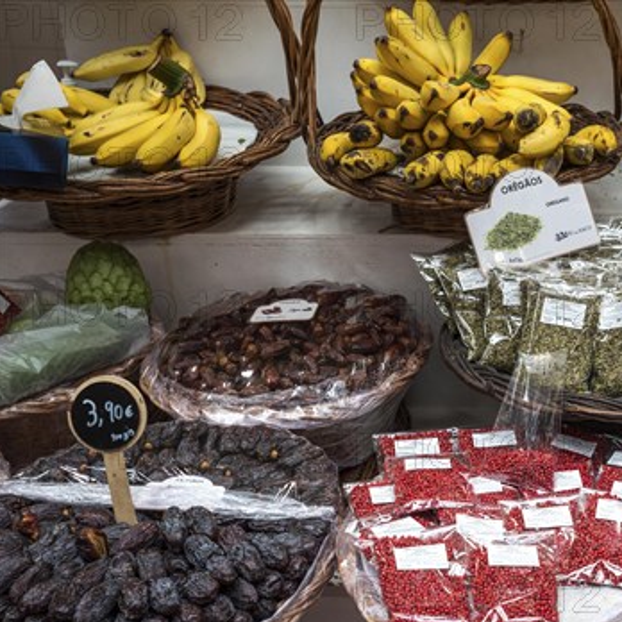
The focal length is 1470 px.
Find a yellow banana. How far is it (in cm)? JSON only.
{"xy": [106, 129], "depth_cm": 205.8}
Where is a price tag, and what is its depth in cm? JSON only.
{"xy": [109, 431], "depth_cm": 167.2}
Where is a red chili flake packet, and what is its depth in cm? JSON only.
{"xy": [613, 544], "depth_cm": 175.6}
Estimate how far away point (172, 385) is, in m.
1.980
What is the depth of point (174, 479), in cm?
178.4
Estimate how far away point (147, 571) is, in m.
1.636
